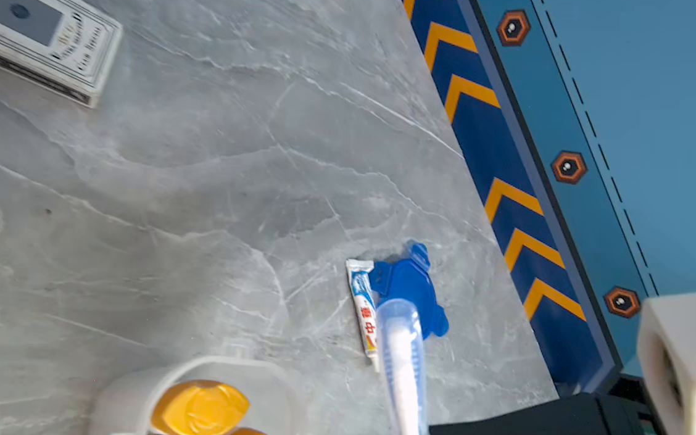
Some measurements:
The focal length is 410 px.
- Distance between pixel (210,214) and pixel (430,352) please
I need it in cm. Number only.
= 27.7
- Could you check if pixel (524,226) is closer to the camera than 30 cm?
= No.
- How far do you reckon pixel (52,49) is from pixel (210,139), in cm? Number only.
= 11.8
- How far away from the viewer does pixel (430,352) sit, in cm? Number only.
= 45.9
